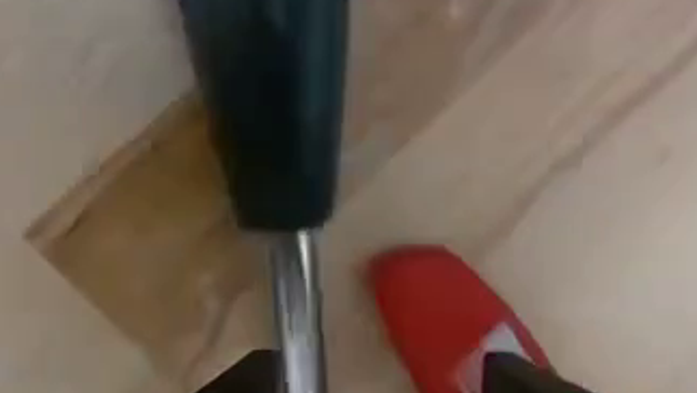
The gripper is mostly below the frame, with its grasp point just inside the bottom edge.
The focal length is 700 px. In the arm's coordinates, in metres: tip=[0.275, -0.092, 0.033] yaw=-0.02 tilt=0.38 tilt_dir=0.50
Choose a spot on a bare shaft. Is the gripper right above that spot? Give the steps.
Bare shaft: pixel (301, 350)
Spot straight below the gripper: (315, 336)
Gap right in the picture ≈ -0.003 m
Gap up in the picture ≈ -0.003 m
Picture right, in the arm's axes = (cos(yaw), sin(yaw)) = (cos(-0.02), sin(-0.02)) = (1.000, -0.020)
Picture up, in the arm's axes = (-sin(yaw), cos(yaw)) = (0.020, 1.000)
Move = gap right * picture right + gap up * picture up = -0.003 * (1.000, -0.020) + (-0.003) * (0.020, 1.000) = (-0.003, -0.003) m
Target = tip + move = (0.275, -0.092) + (-0.003, -0.003) = (0.272, -0.095) m
Distance to move = sqrt((-0.003)^2 + (-0.003)^2) = 0.004 m
Lined up (within 0.02 m)? 0.004 < 0.02, so yes
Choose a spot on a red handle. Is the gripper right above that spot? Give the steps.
Red handle: pixel (447, 327)
Spot straight below the gripper: (315, 336)
Gap right in the picture ≈ 0.022 m
Gap up in the picture ≈ 0.002 m
Picture right, in the arm's axes = (cos(yaw), sin(yaw)) = (cos(-0.02), sin(-0.02)) = (1.000, -0.020)
Picture up, in the arm's axes = (-sin(yaw), cos(yaw)) = (0.020, 1.000)
Move = gap right * picture right + gap up * picture up = 0.022 * (1.000, -0.020) + 0.002 * (0.020, 1.000) = (0.022, 0.002) m
Target = tip + move = (0.275, -0.092) + (0.022, 0.002) = (0.297, -0.090) m
Distance to move = sqrt(0.022^2 + 0.002^2) = 0.022 m
Lined up (within 0.02 m)? 0.022 >= 0.02, so no
